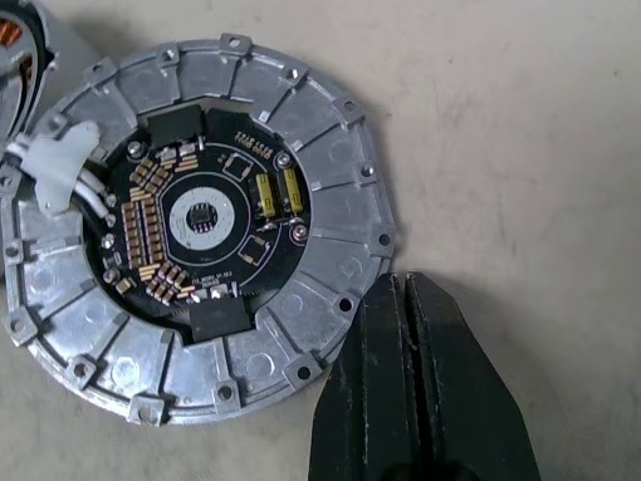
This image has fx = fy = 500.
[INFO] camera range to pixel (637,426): 0.092 meters
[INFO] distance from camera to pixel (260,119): 0.117 meters
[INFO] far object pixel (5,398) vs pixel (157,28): pixel (157,28)
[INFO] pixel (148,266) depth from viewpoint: 0.112 meters
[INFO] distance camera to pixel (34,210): 0.114 meters
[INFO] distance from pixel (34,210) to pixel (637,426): 0.133 meters
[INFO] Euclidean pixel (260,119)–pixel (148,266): 0.042 meters
